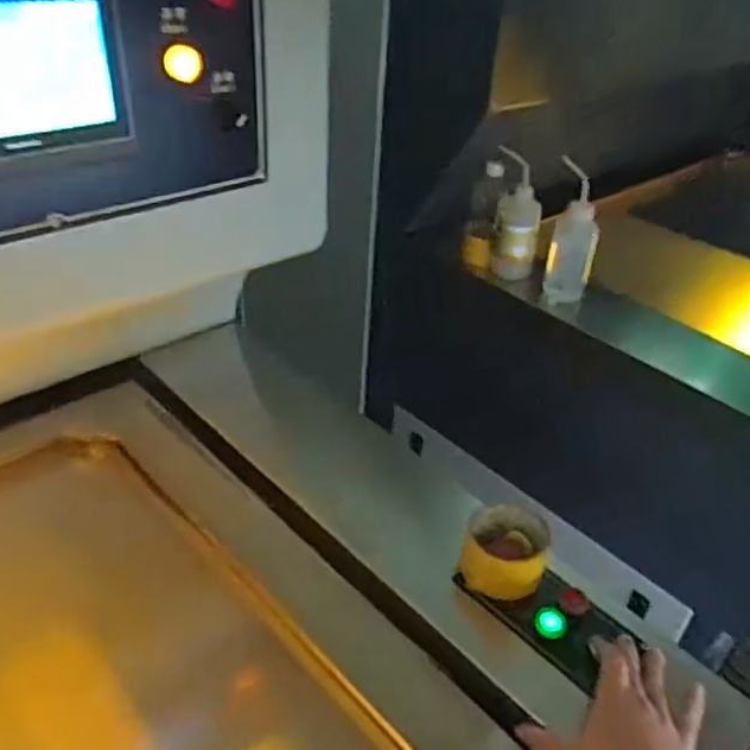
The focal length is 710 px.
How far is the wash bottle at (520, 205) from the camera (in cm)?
124.8
